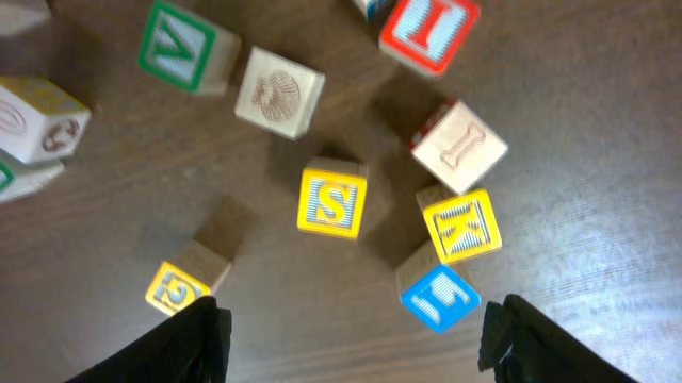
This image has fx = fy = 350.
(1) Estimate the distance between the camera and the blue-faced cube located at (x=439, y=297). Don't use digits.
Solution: seven inches
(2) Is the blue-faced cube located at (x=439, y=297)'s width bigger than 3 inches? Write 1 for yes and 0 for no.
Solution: 0
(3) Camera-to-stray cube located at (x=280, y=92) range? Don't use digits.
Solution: six inches
